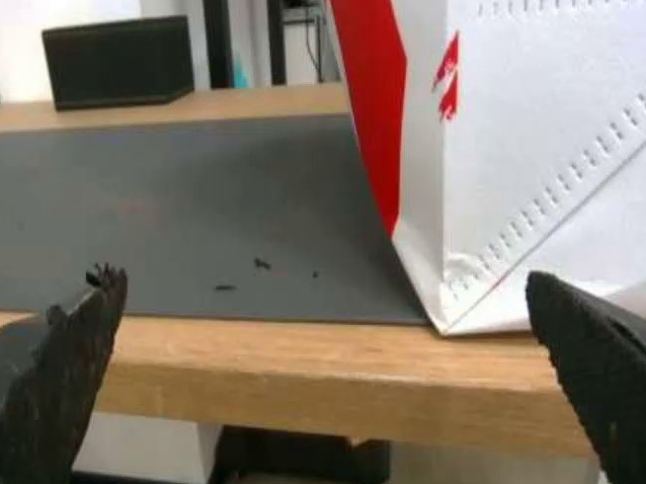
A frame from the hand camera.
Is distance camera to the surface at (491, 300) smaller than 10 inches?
yes

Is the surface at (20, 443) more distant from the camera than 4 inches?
no

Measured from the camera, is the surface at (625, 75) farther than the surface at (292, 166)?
no

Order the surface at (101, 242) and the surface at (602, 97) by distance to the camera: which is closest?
That would be the surface at (602, 97).

